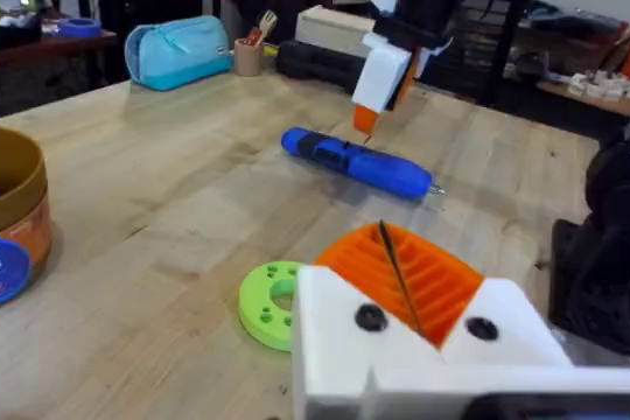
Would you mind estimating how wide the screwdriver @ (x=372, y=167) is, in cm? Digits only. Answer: 4.3
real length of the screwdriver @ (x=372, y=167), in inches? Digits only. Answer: 8.9
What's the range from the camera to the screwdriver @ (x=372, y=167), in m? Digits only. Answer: 0.544
